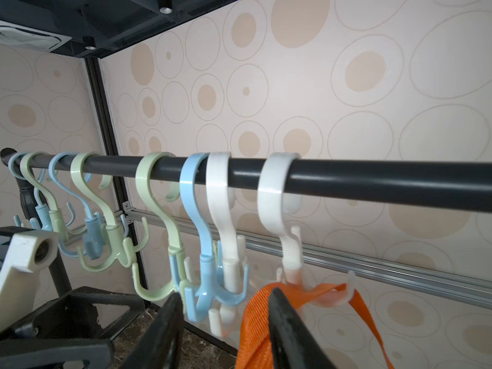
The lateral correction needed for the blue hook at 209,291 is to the left.
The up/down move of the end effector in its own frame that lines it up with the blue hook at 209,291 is 5.2 centimetres down.
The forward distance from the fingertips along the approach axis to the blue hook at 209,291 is 4.4 centimetres.
